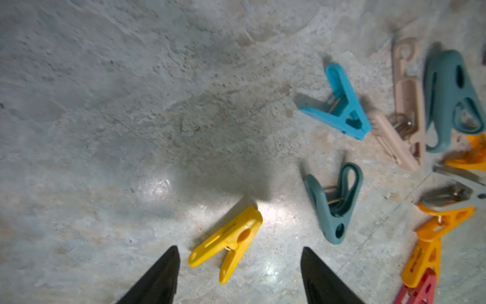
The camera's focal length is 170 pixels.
If the yellow pin at (233,238) were spun around to face directly away from the teal clothespin at (335,211), which side of the picture would it be facing, left or right? Answer: Left
Which way, leftward or rightward in the camera's view, must the yellow pin at (233,238) be slid to knock into the teal clothespin at (335,211)? Answer: Rightward
One statement says the blue pin at (346,118) is right of the image centre; another says it is left. Which should be accepted, the first or the second? Answer: The first
